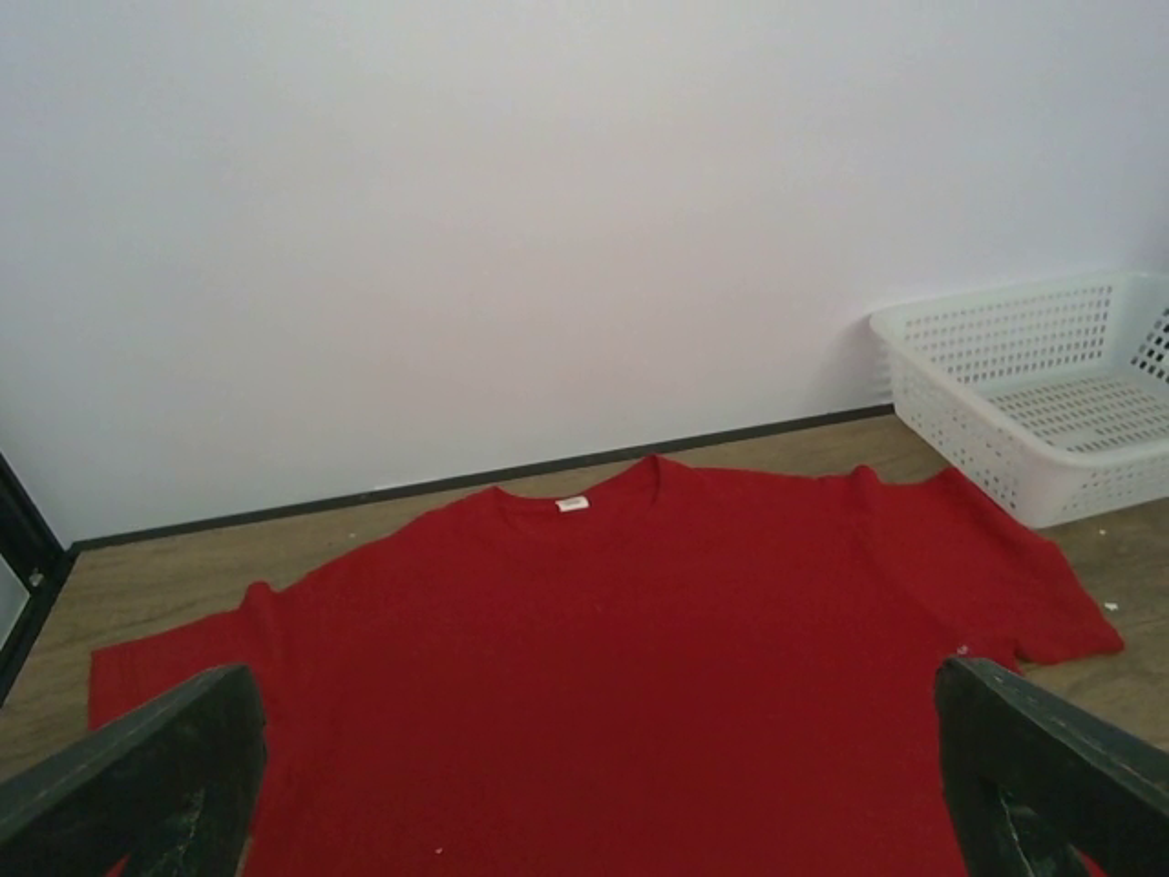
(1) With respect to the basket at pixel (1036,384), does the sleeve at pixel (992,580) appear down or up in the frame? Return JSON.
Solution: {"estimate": "down"}
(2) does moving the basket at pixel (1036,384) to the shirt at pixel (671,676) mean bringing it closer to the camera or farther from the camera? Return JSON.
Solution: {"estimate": "closer"}
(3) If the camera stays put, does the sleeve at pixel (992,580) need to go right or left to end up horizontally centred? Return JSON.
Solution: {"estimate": "left"}
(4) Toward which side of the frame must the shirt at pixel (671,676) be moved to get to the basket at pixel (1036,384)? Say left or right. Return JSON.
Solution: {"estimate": "right"}
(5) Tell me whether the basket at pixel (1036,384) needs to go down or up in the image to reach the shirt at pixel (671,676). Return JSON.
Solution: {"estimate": "down"}
